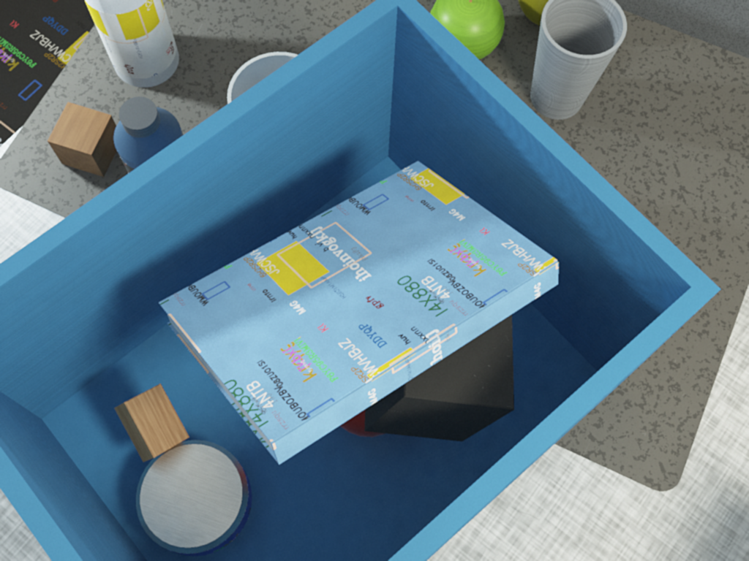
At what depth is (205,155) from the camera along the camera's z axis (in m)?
0.61

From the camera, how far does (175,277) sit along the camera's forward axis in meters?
0.72

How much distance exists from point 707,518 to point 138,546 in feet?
1.48

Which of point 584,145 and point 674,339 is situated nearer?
point 674,339

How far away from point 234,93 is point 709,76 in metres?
0.45

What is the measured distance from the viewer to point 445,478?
734 millimetres

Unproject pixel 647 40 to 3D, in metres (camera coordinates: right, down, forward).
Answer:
(0.266, -0.234, 0.891)

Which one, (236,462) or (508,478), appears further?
(236,462)

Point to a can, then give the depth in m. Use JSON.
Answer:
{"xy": [194, 498], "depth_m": 0.691}

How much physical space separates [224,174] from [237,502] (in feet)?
0.81

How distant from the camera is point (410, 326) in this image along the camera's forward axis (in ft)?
1.82

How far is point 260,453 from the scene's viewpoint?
73.9 centimetres

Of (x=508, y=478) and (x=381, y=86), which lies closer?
(x=508, y=478)

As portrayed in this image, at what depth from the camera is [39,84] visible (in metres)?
1.68

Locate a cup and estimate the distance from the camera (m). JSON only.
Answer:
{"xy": [566, 69], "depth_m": 0.771}

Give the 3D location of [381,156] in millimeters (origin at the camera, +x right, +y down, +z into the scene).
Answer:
(6, -112, 827)

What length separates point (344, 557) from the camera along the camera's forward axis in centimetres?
71.1

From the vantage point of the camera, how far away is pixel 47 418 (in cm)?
74.6

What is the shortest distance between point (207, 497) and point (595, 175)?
1.210 ft
